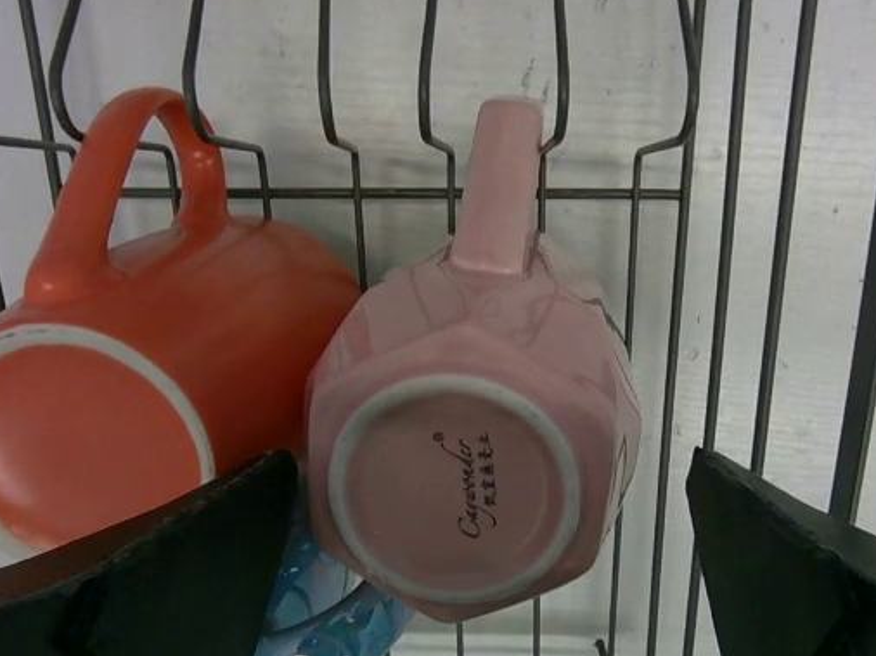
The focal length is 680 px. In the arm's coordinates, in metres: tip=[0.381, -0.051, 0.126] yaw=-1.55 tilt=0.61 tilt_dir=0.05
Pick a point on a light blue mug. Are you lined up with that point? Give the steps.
Light blue mug: pixel (314, 630)
Going straight down, the gripper lands at: (486, 495)
Gap right in the picture: about -0.041 m
Gap up in the picture: about -0.036 m
Picture right, in the arm's axes = (cos(yaw), sin(yaw)) = (cos(-1.55), sin(-1.55)) = (0.021, -1.000)
Picture up, in the arm's axes = (-sin(yaw), cos(yaw)) = (1.000, 0.021)
Move = gap right * picture right + gap up * picture up = -0.041 * (0.021, -1.000) + (-0.036) * (1.000, 0.021) = (-0.037, 0.040) m
New position = tip + move = (0.381, -0.051) + (-0.037, 0.040) = (0.344, -0.011) m
Distance to move = sqrt((-0.037)^2 + 0.040^2) = 0.054 m
Lined up (within 0.02 m)? 0.054 >= 0.02, so no
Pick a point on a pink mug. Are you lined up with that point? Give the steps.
Pink mug: pixel (471, 466)
Going straight down, the gripper lands at: (486, 495)
Gap right in the picture: about -0.002 m
Gap up in the picture: about 0.014 m
Picture right, in the arm's axes = (cos(yaw), sin(yaw)) = (cos(-1.55), sin(-1.55)) = (0.021, -1.000)
Picture up, in the arm's axes = (-sin(yaw), cos(yaw)) = (1.000, 0.021)
Move = gap right * picture right + gap up * picture up = -0.002 * (0.021, -1.000) + 0.014 * (1.000, 0.021) = (0.014, 0.002) m
New position = tip + move = (0.381, -0.051) + (0.014, 0.002) = (0.395, -0.049) m
Distance to move = sqrt(0.014^2 + 0.002^2) = 0.014 m
Lined up (within 0.02 m)? 0.014 < 0.02, so yes
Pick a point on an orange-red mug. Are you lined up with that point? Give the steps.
Orange-red mug: pixel (115, 379)
Going straight down, the gripper lands at: (486, 495)
Gap right in the picture: about -0.071 m
Gap up in the picture: about 0.027 m
Picture right, in the arm's axes = (cos(yaw), sin(yaw)) = (cos(-1.55), sin(-1.55)) = (0.021, -1.000)
Picture up, in the arm's axes = (-sin(yaw), cos(yaw)) = (1.000, 0.021)
Move = gap right * picture right + gap up * picture up = -0.071 * (0.021, -1.000) + 0.027 * (1.000, 0.021) = (0.026, 0.072) m
New position = tip + move = (0.381, -0.051) + (0.026, 0.072) = (0.407, 0.021) m
Distance to move = sqrt(0.026^2 + 0.072^2) = 0.077 m
Lined up (within 0.02 m)? 0.077 >= 0.02, so no
